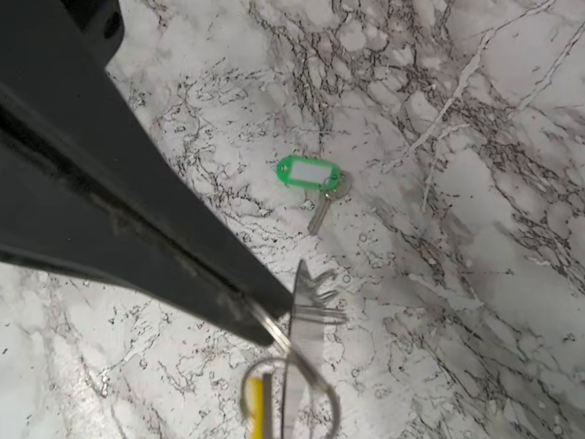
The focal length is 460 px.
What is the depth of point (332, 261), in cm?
32.2
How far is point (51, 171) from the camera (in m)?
0.072
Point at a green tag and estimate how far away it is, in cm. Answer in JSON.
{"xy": [309, 173], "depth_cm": 34.8}
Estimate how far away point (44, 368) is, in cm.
31.9
